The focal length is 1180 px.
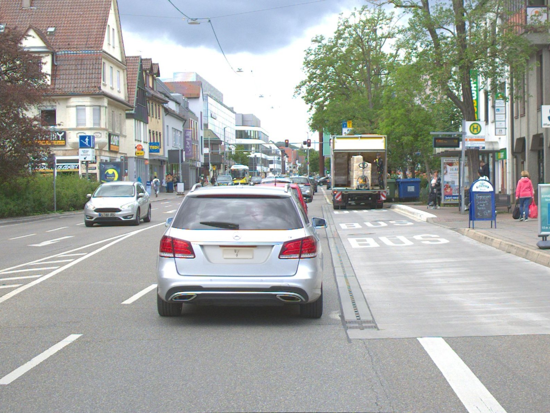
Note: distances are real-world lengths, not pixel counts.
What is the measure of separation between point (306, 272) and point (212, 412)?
4149mm

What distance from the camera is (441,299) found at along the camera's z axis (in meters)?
15.2

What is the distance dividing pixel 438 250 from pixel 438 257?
227cm

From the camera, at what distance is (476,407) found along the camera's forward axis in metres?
8.04

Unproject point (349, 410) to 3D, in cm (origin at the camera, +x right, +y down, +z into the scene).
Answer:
(50, 136, 792)

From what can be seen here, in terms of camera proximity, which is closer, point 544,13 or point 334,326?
point 334,326

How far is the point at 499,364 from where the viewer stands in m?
9.83

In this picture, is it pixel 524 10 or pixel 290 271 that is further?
pixel 524 10

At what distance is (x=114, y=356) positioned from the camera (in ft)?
33.5

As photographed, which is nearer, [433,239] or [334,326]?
[334,326]

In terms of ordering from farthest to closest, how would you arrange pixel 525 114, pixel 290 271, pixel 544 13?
pixel 525 114 → pixel 544 13 → pixel 290 271

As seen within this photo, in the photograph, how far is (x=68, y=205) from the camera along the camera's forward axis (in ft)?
182

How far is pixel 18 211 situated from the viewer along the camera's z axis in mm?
49074

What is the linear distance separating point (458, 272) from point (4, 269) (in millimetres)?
7643

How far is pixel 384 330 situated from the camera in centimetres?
1227

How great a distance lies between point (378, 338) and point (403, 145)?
56.3 metres

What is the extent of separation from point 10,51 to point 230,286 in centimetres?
3779

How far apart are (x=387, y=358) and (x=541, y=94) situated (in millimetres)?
41444

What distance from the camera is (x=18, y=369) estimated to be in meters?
9.59

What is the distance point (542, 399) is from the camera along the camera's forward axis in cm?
824

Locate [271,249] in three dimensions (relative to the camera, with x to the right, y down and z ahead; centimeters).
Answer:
(-3, 43, 1193)

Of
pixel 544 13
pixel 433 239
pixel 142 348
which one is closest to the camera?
pixel 142 348

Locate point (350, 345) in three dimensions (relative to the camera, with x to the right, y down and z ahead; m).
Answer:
(0.71, 1.29, 11.01)
